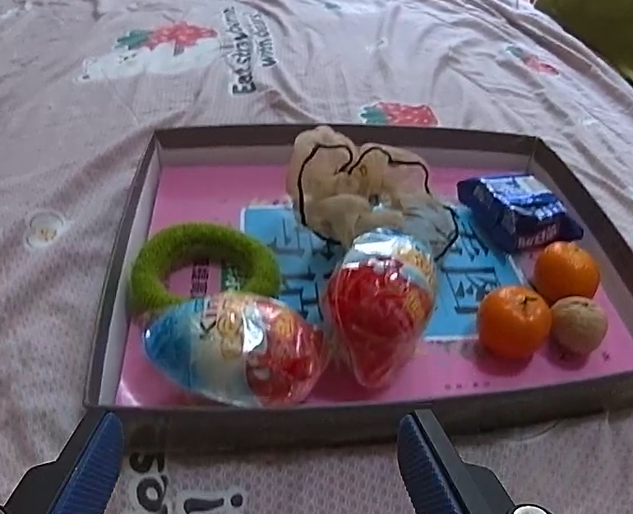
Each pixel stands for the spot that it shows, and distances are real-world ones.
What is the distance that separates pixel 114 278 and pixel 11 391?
7.7 centimetres

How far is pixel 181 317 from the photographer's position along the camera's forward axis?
0.633 ft

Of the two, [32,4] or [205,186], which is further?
[32,4]

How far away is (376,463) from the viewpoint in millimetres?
202

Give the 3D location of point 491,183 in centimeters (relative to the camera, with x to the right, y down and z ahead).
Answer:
(11.7, -4.9, 32.3)

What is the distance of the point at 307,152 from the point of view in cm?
25.6

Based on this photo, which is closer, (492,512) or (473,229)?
(492,512)

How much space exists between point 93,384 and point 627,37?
0.821 metres

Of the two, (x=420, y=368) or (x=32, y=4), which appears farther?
(x=32, y=4)

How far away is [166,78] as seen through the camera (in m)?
0.456

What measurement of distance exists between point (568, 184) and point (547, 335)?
14.3cm

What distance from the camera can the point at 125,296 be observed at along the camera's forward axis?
245 millimetres

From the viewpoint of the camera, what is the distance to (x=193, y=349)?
0.185 meters

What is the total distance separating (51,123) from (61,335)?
23.9cm

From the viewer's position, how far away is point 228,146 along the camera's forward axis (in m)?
0.353

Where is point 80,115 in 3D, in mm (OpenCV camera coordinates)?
(-202, -126, 397)

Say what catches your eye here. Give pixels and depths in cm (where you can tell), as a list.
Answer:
- beige scrunchie (356, 190): 28.3 cm
- green ring (204, 264)
- shallow grey tray (381, 420): 19.6 cm
- blue snack packet (520, 210): 29.8 cm
- walnut (579, 326): 23.7 cm

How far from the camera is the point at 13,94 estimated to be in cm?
42.7
